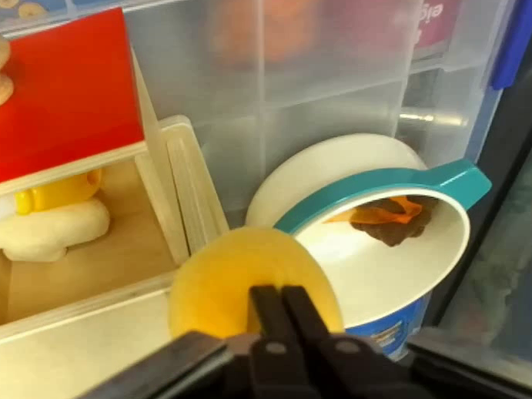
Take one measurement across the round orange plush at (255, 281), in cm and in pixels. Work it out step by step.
Actual size ≈ 4.9 cm
Endpoints: (172, 286), (325, 277)
Size in the image = √((325 − 172)² + (286 − 277)²) = 153 px
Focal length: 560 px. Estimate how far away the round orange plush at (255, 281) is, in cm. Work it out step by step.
Depth = focal length × actual size ÷ size in the image = 560 × 4.9 ÷ 153 = 17.9 cm
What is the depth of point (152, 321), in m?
0.250
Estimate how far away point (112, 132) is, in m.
0.191
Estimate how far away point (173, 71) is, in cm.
28.9
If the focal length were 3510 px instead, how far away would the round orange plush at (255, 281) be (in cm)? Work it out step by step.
Depth = focal length × actual size ÷ size in the image = 3510 × 4.9 ÷ 153 = 112.4 cm
